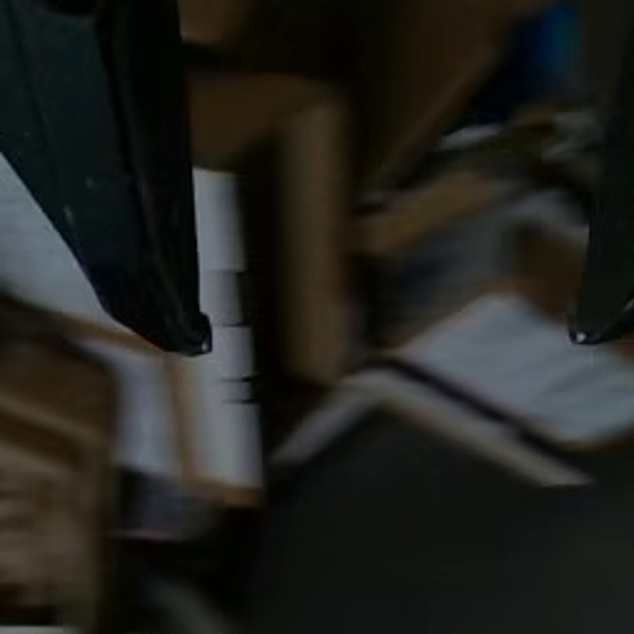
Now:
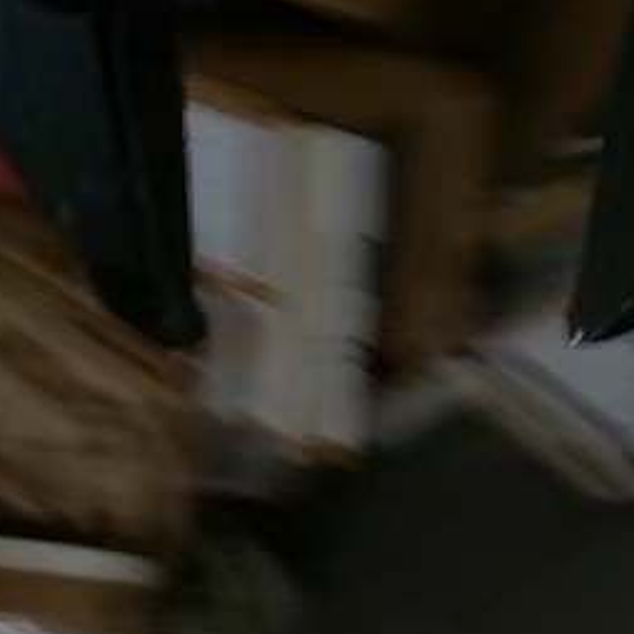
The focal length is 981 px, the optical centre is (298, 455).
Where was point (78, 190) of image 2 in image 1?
on the gripper
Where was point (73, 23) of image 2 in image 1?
on the gripper
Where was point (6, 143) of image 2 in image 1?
on the gripper
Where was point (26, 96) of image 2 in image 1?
on the gripper
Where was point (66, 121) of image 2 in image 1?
on the gripper
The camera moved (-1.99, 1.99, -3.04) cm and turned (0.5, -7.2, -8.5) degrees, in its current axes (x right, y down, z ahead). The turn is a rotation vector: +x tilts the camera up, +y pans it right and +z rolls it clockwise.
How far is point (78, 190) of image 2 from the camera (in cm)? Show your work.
Same point in image 1: it moves with the camera, so can't triangulate
Depth ≈ 8.2 cm
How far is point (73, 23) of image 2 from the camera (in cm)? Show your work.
Same point in image 1: it moves with the camera, so can't triangulate
Depth ≈ 6.7 cm
